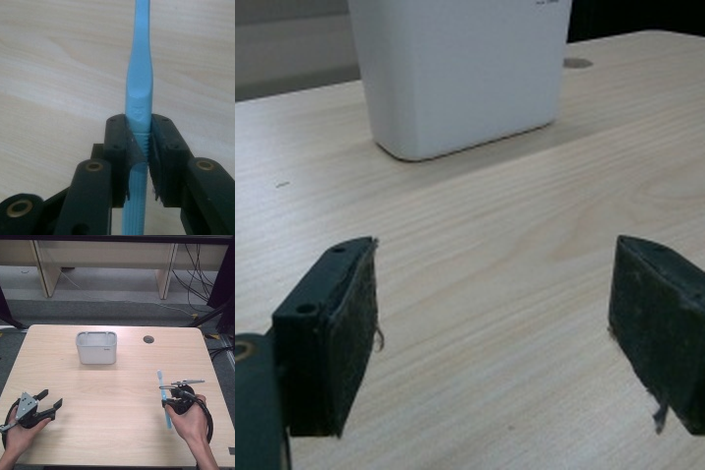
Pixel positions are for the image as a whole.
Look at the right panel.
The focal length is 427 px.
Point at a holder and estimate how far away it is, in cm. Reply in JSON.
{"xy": [461, 67], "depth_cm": 26.5}
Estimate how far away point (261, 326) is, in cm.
17.2
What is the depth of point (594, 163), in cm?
28.6
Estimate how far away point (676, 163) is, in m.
0.283
